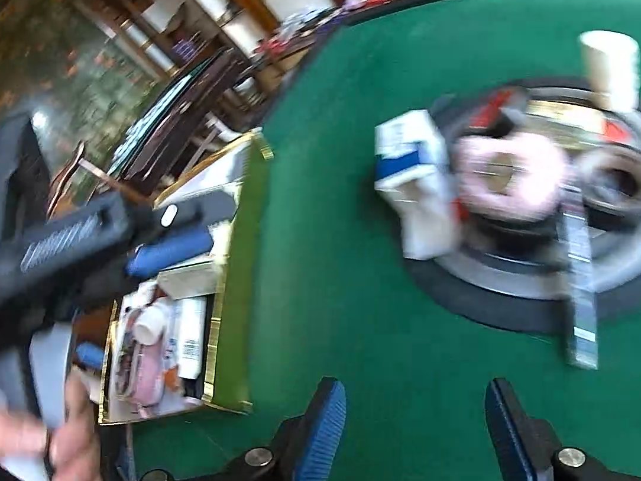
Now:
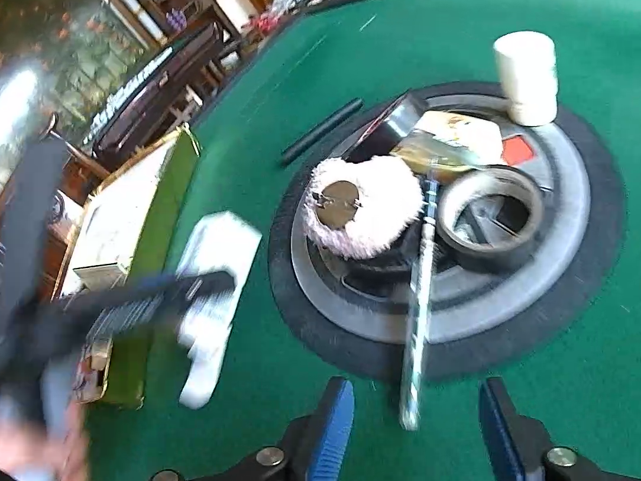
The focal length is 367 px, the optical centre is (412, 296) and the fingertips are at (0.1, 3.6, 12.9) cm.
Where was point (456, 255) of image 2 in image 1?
[596, 217]
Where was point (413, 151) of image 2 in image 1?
[539, 131]
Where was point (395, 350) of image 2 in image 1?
[556, 305]
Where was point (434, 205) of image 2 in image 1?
[572, 175]
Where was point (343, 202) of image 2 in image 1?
[510, 169]
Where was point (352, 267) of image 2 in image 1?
[505, 235]
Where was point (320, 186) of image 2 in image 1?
[477, 158]
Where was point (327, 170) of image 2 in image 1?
[476, 145]
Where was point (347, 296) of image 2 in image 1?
[497, 265]
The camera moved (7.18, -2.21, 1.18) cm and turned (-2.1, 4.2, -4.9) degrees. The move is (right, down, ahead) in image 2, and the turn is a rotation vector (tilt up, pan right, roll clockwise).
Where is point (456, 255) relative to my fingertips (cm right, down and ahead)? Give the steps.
Match in image 1: (596, 217)
Lens distortion: too large to triangulate
Depth by eye ~ 17.8 cm
Right of the camera = (x - centre x) * depth / focal length = (456 - 412) * 17.8 / 367 = 2.1 cm
Down from the camera = (y - centre y) * depth / focal length = (255 - 296) * 17.8 / 367 = -2.0 cm
Offset = (right, down, depth) - fingertips = (2.1, -2.0, 17.8) - (0.1, 3.6, 12.9) = (2.0, -5.6, 4.9) cm
Between the fingers? no
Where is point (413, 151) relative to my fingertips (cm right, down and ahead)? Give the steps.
Match in image 1: (539, 131)
Lens distortion: too large to triangulate
Depth by eye ~ 20.3 cm
Right of the camera ~ 0.0 cm
Down from the camera ~ -8.5 cm
Offset = (right, down, depth) - fingertips = (0.0, -8.5, 20.3) - (0.1, 3.6, 12.9) = (-0.1, -12.1, 7.4) cm
Between the fingers? no
